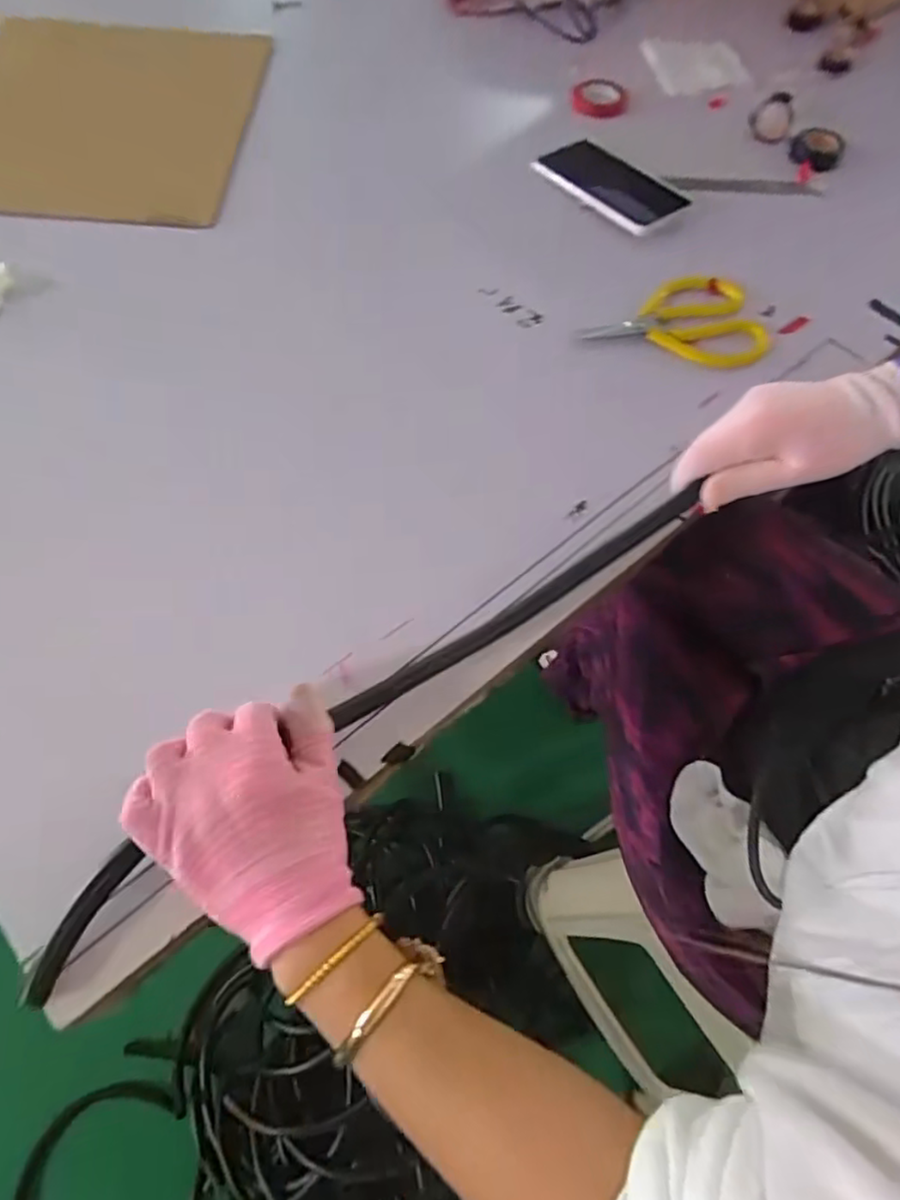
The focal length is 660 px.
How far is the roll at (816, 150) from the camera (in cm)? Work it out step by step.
Edges: (788, 150), (845, 150)
Physical span ≈ 6.4 cm
Apparent span = 845 - 788 = 57 px
Depth = focal length × physical span / apparent span = 660 × 6.4 / 57 = 74.1 cm
